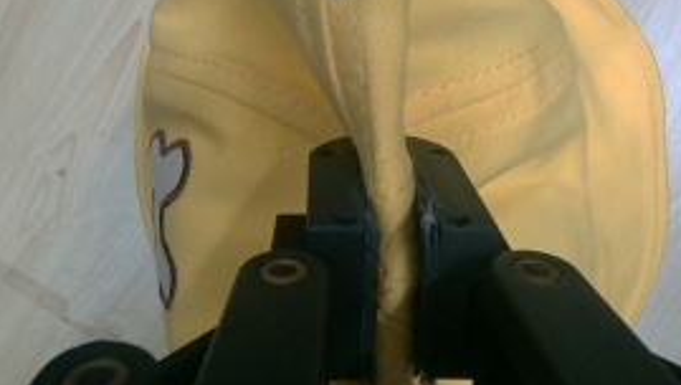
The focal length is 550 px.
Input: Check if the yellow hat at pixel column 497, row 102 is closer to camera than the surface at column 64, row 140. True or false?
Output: True
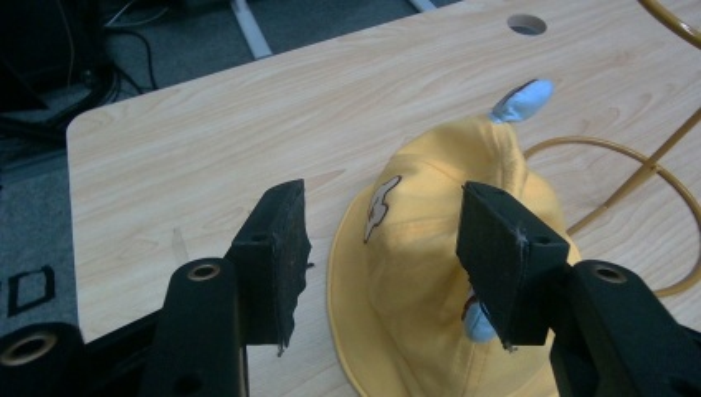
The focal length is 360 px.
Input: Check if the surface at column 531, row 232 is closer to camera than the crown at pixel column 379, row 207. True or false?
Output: True
